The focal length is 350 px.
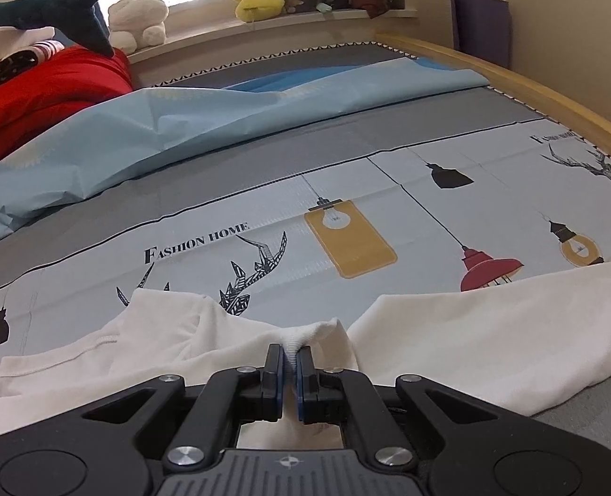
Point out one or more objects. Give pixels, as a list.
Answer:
- plush shark (34,11)

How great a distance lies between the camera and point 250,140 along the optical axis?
1.875 ft

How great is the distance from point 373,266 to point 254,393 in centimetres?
25.1

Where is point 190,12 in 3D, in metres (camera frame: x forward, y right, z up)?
(1.465, -0.573, 1.229)

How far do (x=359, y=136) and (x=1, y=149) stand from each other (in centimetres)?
68.5

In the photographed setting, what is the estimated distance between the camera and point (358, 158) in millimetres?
485

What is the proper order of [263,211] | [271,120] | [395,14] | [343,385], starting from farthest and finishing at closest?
[395,14] → [271,120] → [263,211] → [343,385]

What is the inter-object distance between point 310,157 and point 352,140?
0.265 feet

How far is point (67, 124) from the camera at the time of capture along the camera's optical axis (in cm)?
50.7

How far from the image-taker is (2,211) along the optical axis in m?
0.479

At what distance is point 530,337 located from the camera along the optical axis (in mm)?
244

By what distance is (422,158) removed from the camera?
0.469m

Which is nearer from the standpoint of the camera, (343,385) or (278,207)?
(343,385)

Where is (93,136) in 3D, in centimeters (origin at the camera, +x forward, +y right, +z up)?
(51.7, -36.6, 20.1)

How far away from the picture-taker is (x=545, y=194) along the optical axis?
386mm

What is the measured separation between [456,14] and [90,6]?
1.058 meters

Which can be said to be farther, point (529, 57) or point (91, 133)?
point (529, 57)

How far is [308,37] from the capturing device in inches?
41.93
